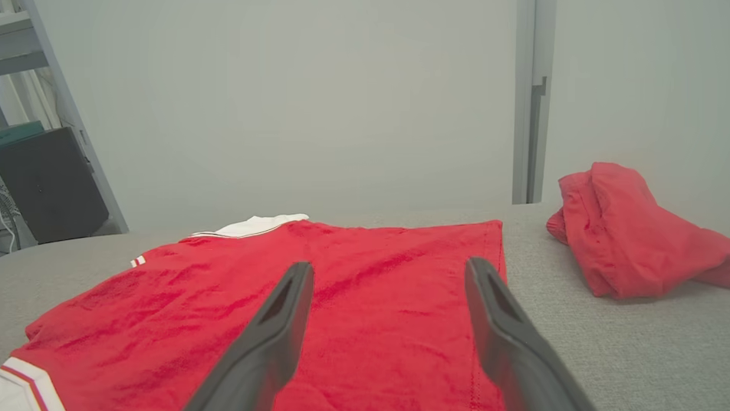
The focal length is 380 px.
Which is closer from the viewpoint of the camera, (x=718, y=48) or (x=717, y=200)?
(x=718, y=48)

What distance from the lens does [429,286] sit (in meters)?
0.34

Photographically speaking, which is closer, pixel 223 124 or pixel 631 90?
pixel 631 90

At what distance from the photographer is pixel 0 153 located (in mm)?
1387

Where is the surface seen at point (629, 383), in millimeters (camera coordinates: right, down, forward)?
(174, 117, 229)

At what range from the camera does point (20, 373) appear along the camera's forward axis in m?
0.30

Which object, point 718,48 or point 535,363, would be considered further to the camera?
point 718,48

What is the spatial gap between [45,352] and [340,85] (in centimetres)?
64.4

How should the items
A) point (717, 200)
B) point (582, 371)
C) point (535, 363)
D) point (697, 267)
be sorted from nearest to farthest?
point (535, 363) → point (582, 371) → point (697, 267) → point (717, 200)

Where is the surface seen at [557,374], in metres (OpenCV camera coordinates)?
(0.035, 0.031, 0.066)

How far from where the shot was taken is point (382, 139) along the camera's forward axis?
826 millimetres

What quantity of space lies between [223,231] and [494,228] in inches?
14.59

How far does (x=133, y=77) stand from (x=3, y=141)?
1.02 metres

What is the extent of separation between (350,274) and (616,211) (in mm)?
250

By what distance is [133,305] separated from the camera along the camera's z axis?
0.35 meters

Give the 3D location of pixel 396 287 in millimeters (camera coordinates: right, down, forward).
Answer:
(29, 77, 347)

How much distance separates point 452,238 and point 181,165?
0.74 meters

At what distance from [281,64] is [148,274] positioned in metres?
0.55

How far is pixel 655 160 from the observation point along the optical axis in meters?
0.76

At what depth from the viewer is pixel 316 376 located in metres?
0.26

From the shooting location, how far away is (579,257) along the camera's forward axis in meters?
0.33

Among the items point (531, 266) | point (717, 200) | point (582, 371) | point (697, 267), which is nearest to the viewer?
point (582, 371)

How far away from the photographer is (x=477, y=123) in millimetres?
786
